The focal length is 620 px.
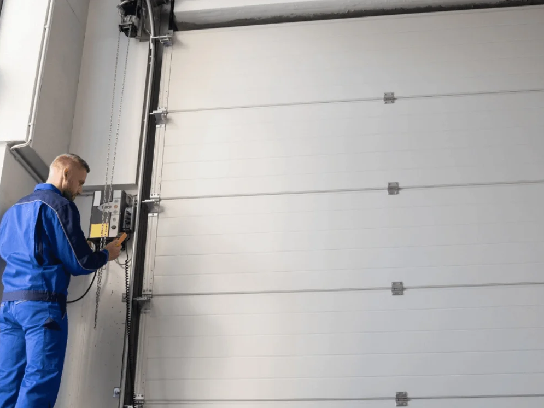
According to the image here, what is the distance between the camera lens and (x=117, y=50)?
5.62 m

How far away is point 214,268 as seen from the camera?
4854 mm

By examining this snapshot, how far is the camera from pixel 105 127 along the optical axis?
210 inches

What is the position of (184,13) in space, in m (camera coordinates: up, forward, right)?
(1.75, 5.63, -0.80)

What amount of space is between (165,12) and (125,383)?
10.8ft

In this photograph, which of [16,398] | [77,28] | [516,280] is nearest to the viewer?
[16,398]

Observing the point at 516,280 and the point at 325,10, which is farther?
the point at 325,10

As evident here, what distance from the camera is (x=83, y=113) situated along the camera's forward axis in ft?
17.7

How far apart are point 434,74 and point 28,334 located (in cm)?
372

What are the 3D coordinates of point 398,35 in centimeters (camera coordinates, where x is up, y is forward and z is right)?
(148, 540, 111)

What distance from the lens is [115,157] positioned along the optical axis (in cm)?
521

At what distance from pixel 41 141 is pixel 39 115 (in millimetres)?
204

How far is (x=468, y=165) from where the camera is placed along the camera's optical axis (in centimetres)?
492

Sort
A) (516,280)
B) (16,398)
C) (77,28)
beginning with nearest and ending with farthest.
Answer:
1. (16,398)
2. (516,280)
3. (77,28)

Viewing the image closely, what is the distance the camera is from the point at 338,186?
16.3ft

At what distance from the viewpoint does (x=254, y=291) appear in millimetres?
4753

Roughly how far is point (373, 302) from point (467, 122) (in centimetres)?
168

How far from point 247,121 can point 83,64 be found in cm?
165

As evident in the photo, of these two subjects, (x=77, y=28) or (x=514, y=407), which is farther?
(x=77, y=28)

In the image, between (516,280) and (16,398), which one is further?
(516,280)

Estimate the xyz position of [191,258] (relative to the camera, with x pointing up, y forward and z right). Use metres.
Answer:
(-0.43, 4.90, -0.64)

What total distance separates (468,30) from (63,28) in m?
3.51

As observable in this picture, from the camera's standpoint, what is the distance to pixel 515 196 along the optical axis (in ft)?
15.7
